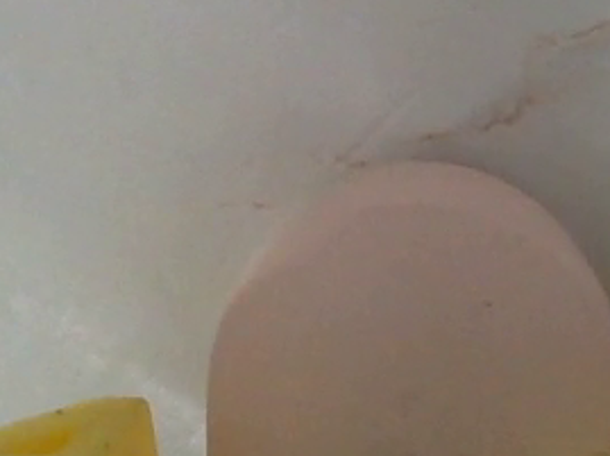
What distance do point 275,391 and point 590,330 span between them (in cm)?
3.1

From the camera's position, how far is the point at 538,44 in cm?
9.5

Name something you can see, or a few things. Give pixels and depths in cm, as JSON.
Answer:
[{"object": "pink pebble-shaped charging case", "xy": [420, 420], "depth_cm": 8.6}]

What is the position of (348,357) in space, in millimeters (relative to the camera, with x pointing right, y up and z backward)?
(4, -12, -87)

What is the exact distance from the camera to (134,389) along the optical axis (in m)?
0.117

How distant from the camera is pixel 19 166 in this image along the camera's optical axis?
111 mm

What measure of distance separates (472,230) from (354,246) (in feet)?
0.037

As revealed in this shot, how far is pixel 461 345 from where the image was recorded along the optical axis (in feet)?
0.279

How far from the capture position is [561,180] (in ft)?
0.324

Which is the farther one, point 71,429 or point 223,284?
point 223,284

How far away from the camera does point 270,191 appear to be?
106mm

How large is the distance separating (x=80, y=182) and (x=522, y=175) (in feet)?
0.172

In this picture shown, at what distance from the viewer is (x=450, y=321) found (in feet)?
0.279

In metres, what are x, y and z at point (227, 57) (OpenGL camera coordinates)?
(-0.009, 0.020, -0.102)

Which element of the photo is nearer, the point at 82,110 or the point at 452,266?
the point at 452,266

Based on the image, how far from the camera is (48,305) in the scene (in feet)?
0.378

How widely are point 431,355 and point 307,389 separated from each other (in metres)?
0.012
